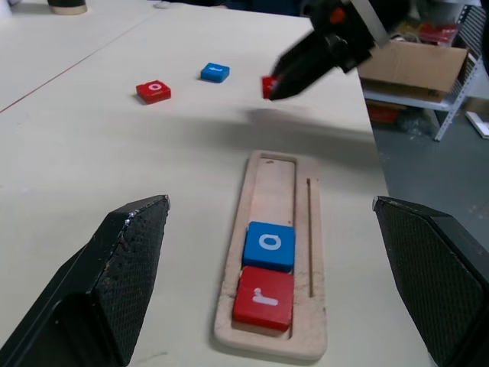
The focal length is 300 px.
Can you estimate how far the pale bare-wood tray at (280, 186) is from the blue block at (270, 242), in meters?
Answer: 0.066 m
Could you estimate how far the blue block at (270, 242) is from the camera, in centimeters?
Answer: 19.6 cm
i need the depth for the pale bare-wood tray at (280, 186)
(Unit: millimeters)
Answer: 251 mm
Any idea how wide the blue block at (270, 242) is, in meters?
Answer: 0.031 m
